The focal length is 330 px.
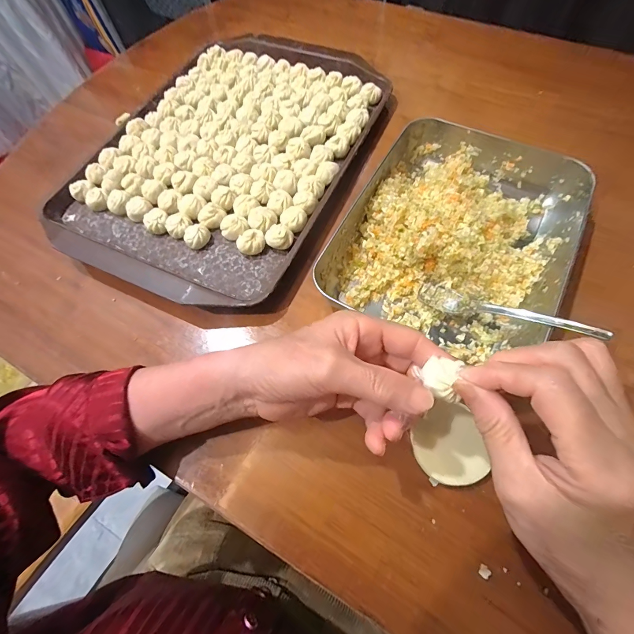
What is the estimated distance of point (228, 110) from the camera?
1.414ft

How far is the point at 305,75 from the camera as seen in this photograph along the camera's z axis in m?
0.459

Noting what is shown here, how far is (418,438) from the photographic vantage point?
0.267 meters

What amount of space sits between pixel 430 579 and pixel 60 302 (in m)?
0.431

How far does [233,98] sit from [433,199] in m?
0.310

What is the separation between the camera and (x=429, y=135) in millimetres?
387

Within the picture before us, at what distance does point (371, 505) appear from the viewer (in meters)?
0.261

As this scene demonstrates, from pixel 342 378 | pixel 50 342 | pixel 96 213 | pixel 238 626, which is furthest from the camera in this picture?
pixel 96 213

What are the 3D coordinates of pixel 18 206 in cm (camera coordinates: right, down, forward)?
(-34.2, -12.6, 37.7)

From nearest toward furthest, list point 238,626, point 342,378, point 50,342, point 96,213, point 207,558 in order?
point 342,378
point 238,626
point 50,342
point 96,213
point 207,558

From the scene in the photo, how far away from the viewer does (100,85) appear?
1.646 feet

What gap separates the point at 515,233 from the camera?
1.127 feet

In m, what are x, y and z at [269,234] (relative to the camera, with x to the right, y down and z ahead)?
(-0.050, -0.085, 0.341)

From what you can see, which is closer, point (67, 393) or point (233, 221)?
point (67, 393)

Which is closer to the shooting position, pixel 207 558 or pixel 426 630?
pixel 426 630

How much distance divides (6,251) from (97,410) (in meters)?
0.283

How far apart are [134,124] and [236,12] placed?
0.314m

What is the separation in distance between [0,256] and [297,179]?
1.152ft

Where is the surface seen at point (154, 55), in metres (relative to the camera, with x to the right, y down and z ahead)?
(-0.268, -0.431, 0.544)

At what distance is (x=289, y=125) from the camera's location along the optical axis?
1.361 feet

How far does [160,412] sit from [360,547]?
0.591ft

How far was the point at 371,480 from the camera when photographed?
267mm

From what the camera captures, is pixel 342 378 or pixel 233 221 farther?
pixel 233 221
